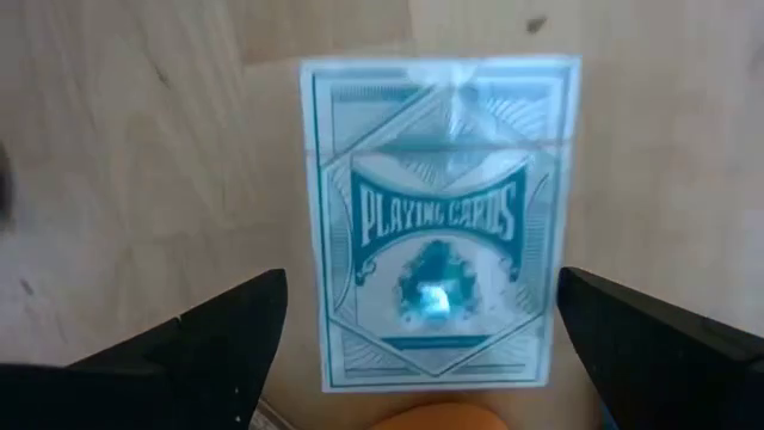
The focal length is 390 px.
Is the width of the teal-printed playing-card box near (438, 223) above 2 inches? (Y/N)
Y

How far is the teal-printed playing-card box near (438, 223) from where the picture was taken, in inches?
The depth is 4.0 inches.

